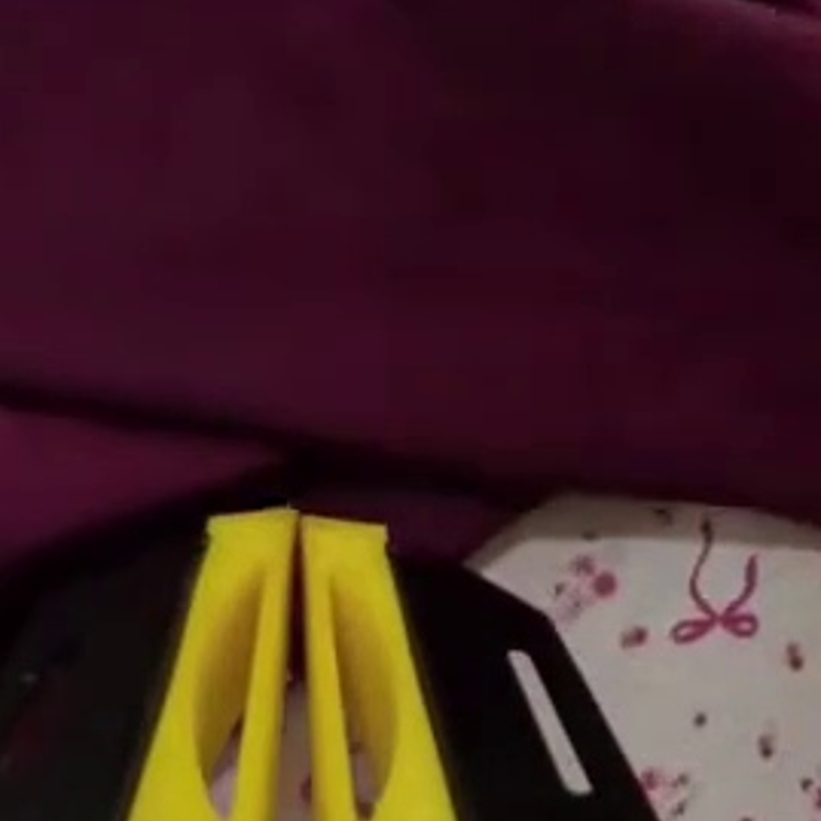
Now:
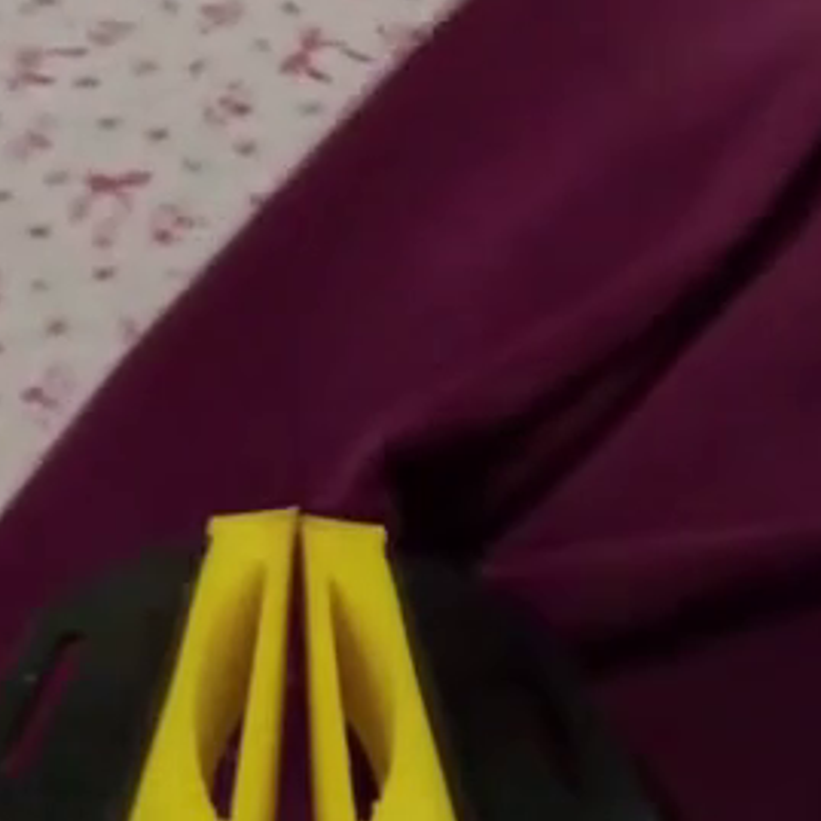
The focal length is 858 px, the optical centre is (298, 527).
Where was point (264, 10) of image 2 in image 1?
out of view
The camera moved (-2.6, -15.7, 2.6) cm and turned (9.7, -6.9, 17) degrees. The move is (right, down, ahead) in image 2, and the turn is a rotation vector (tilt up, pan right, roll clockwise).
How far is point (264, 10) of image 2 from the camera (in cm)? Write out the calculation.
Same point in image 1: out of view, so can't triangulate
Depth ≈ 27.0 cm
